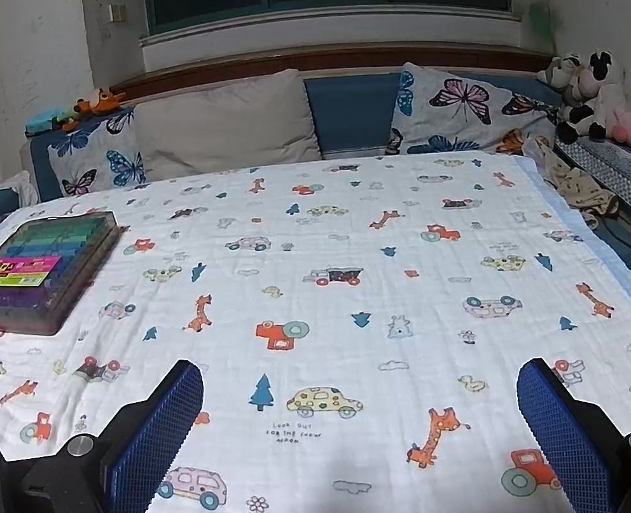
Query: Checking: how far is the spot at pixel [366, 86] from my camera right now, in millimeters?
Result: Approx. 1241 mm.
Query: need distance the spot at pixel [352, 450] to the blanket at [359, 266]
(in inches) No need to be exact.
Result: Approx. 8 in.
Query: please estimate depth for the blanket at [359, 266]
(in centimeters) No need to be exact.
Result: Approx. 39 cm.
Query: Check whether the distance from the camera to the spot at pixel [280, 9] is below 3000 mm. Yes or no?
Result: Yes.
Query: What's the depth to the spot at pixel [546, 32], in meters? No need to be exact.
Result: Approx. 1.31 m.
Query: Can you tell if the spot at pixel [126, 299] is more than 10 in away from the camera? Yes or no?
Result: Yes.
